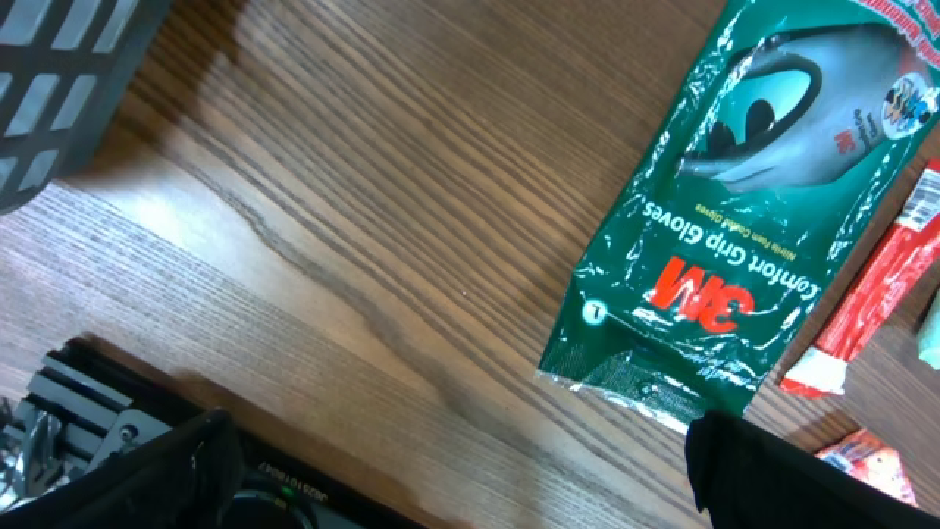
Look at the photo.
**Question:** In a left-right flipped copy of this image, is the gripper to the left or right of the green pack?
**Answer:** right

**Question:** If the gripper swept sideways toward the green pack, which of its sides, right or left, would the gripper reach first, as seen from the camera?
**Answer:** left

**Question:** To get the packet at pixel 905,254 out of the picture by the shortest sideways route, do I slide it right or left?
**Answer:** right

